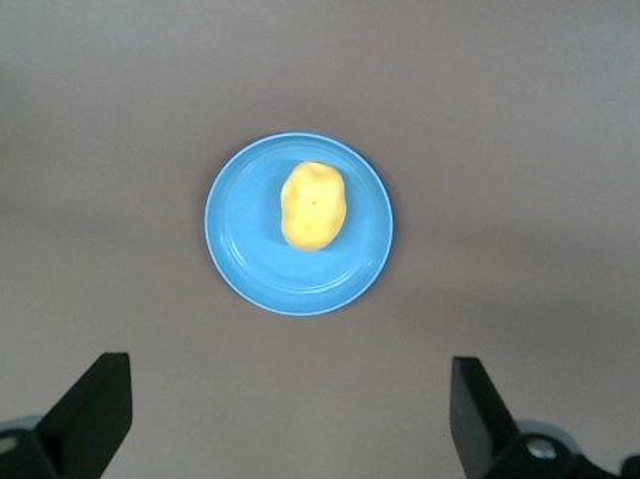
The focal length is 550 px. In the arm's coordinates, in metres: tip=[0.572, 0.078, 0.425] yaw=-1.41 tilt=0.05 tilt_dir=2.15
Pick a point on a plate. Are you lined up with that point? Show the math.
Plate: pixel (286, 280)
Spot straight below the gripper: (334, 177)
Gap right in the picture ≈ -0.056 m
Gap up in the picture ≈ -0.120 m
Picture right, in the arm's axes = (cos(yaw), sin(yaw)) = (cos(-1.41), sin(-1.41)) = (0.160, -0.987)
Picture up, in the arm's axes = (-sin(yaw), cos(yaw)) = (0.987, 0.160)
Move = gap right * picture right + gap up * picture up = -0.056 * (0.160, -0.987) + (-0.120) * (0.987, 0.160) = (-0.127, 0.036) m
Goal = tip + move = (0.572, 0.078) + (-0.127, 0.036) = (0.445, 0.114) m
Distance to move = sqrt((-0.127)^2 + 0.036^2) = 0.132 m
Lined up (within 0.02 m)? 0.132 >= 0.02, so no
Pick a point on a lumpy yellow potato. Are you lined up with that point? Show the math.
Lumpy yellow potato: pixel (314, 202)
Spot straight below the gripper: (334, 177)
Gap right in the picture ≈ -0.019 m
Gap up in the picture ≈ -0.023 m
Picture right, in the arm's axes = (cos(yaw), sin(yaw)) = (cos(-1.41), sin(-1.41)) = (0.160, -0.987)
Picture up, in the arm's axes = (-sin(yaw), cos(yaw)) = (0.987, 0.160)
Move = gap right * picture right + gap up * picture up = -0.019 * (0.160, -0.987) + (-0.023) * (0.987, 0.160) = (-0.026, 0.015) m
Goal = tip + move = (0.572, 0.078) + (-0.026, 0.015) = (0.546, 0.093) m
Distance to move = sqrt((-0.026)^2 + 0.015^2) = 0.030 m
Lined up (within 0.02 m)? 0.030 >= 0.02, so no
